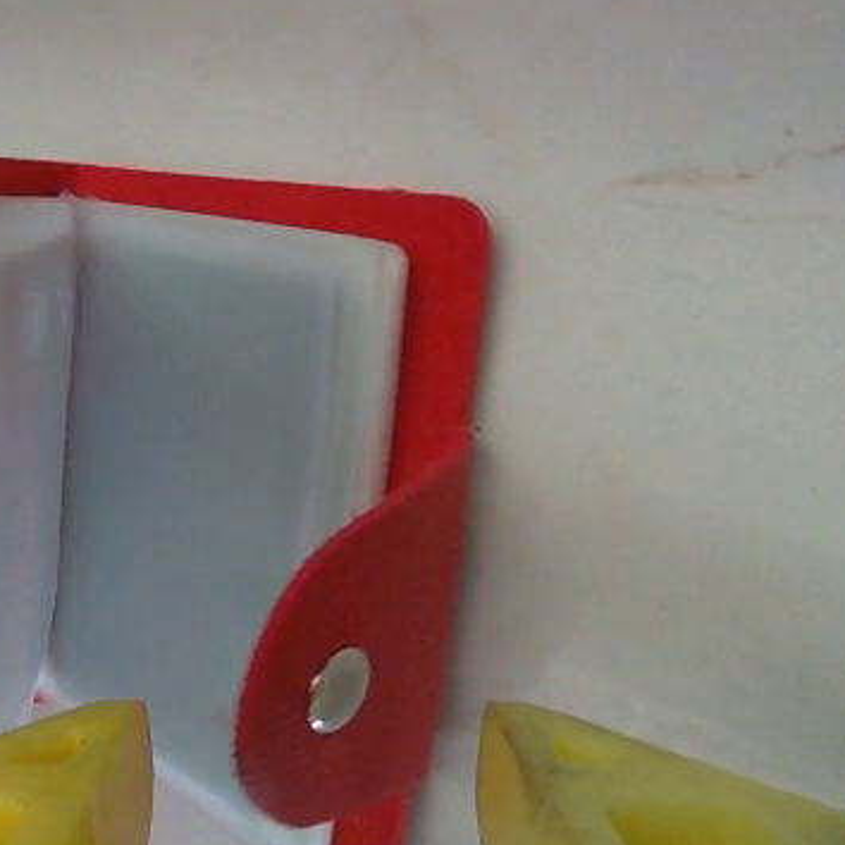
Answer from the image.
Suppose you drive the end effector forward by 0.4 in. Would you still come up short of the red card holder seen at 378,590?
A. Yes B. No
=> A
